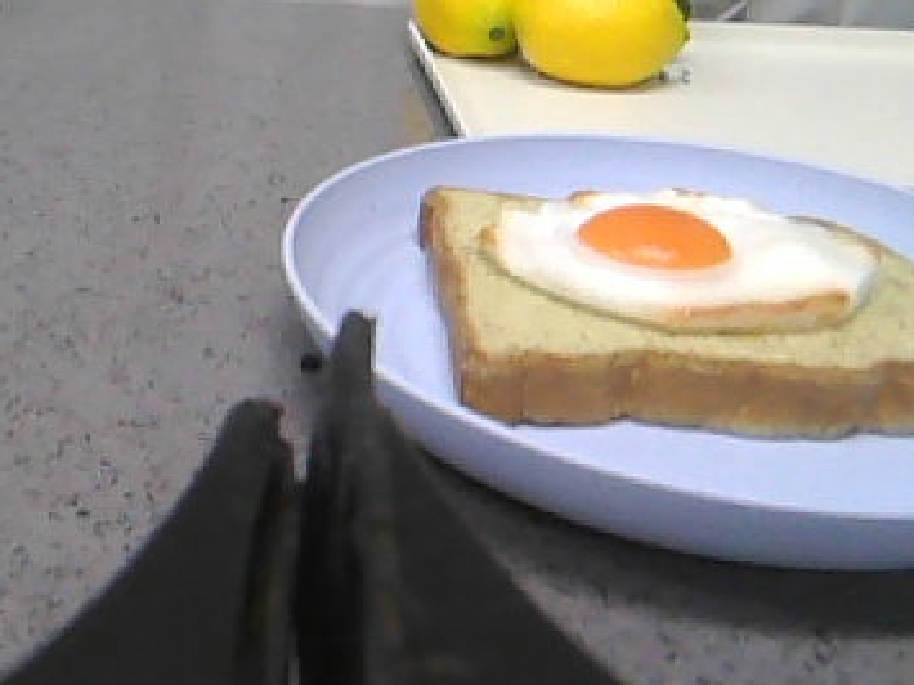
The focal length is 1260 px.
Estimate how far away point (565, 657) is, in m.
0.077
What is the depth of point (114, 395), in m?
0.323
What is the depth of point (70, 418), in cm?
31.1
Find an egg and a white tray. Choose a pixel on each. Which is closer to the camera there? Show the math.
Egg: pixel (673, 258), depth ≈ 33.3 cm
White tray: pixel (884, 104), depth ≈ 62.8 cm
Compare the depths: 33.3 < 62.8
Answer: egg
